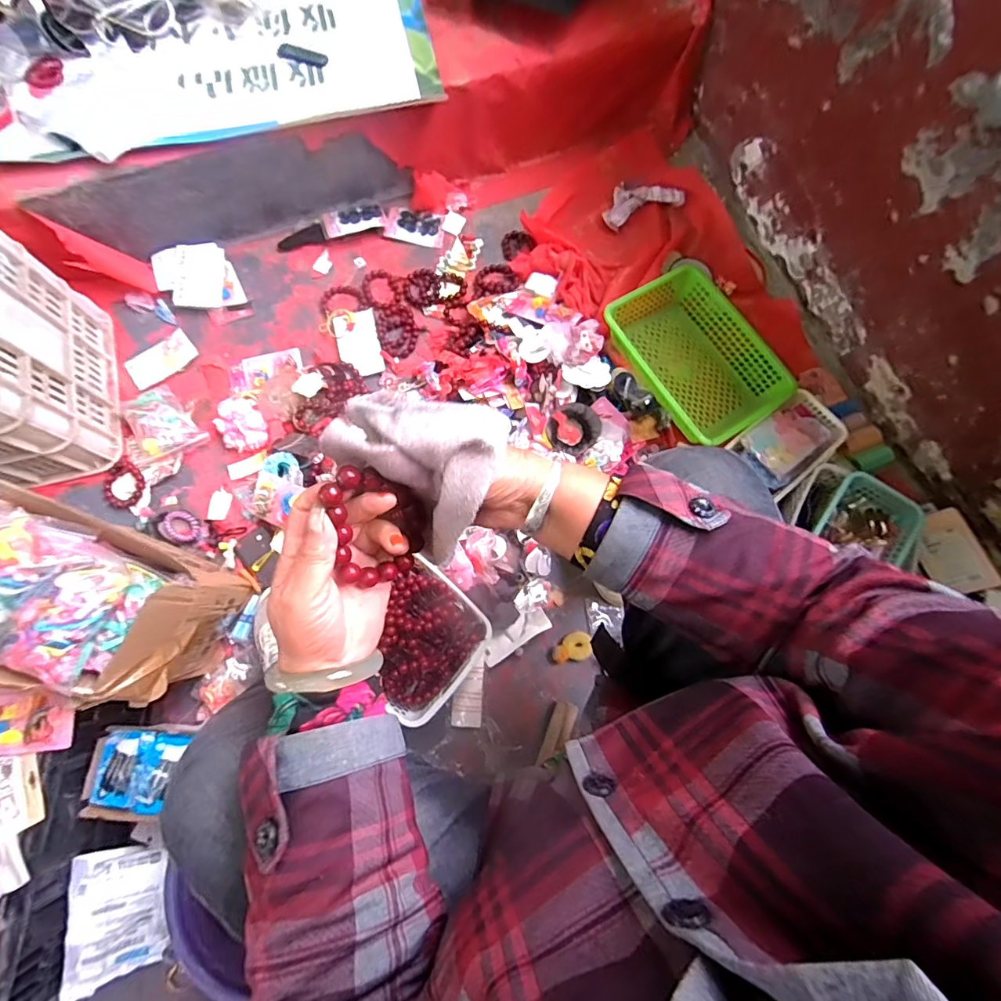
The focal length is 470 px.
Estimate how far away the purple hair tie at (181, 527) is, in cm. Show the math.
Edge pixels: (157, 528), (204, 528)
Physical size ≈ 8.1 cm
Size in pixels = 204 - 157 = 47 px
Depth = focal length × physical size / size in pixels = 470 × 8.1 / 47 = 81.0 cm
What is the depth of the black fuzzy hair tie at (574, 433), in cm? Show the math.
Edge pixels: (546, 428), (601, 428)
Physical size ≈ 9.7 cm
Size in pixels = 601 - 546 = 55 px
Depth = focal length × physical size / size in pixels = 470 × 9.7 / 55 = 82.9 cm
